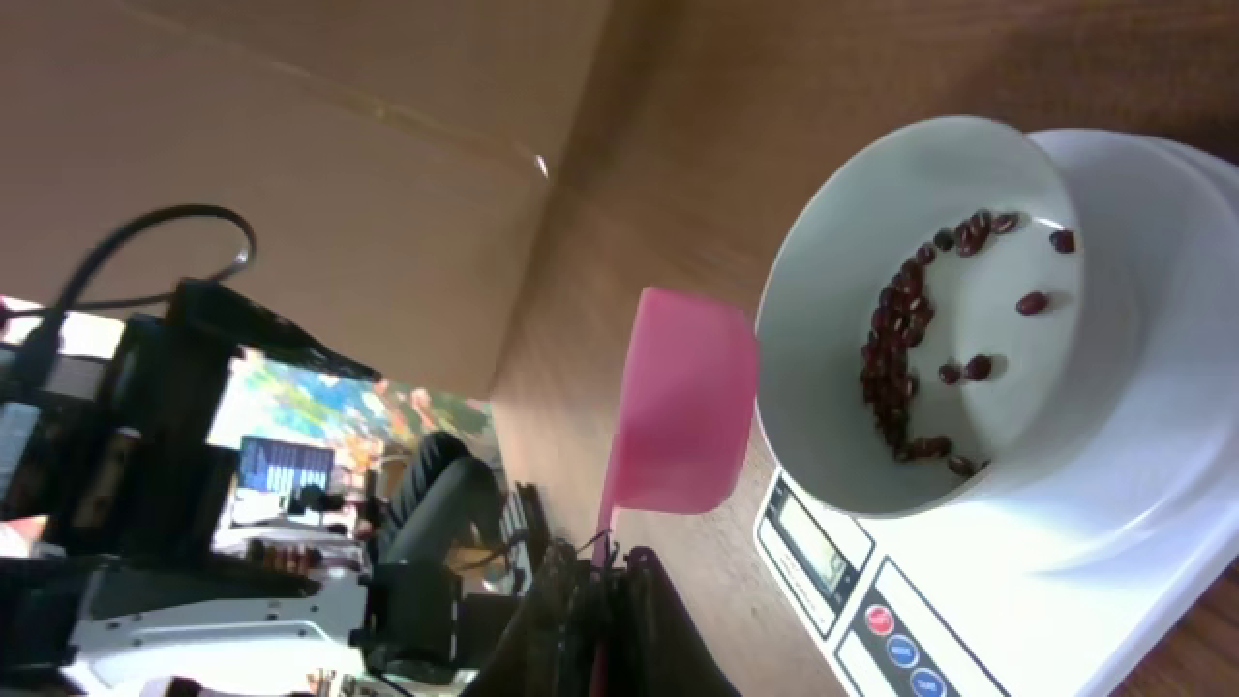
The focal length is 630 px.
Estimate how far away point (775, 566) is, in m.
0.31
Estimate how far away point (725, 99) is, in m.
0.51
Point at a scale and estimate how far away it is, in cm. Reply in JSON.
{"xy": [1009, 593], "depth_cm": 19.5}
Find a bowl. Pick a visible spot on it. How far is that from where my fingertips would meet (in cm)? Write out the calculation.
Where the fingertips would meet: at (612, 578), depth ≈ 9.5 cm
Bowl: at (957, 165), depth ≈ 19.6 cm
Ahead = object depth - fingertip depth = 19.6 - 9.5 = 10.1 cm
Right of the fingertips ≈ 10.8 cm
Down from the fingertips ≈ -9.2 cm
Distance = √(ahead² + right² + down²) = √(10.1² + 10.8² + (-9.2)²) = 17.4 cm
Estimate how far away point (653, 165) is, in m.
0.62
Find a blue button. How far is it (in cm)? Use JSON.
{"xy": [901, 649], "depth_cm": 23.1}
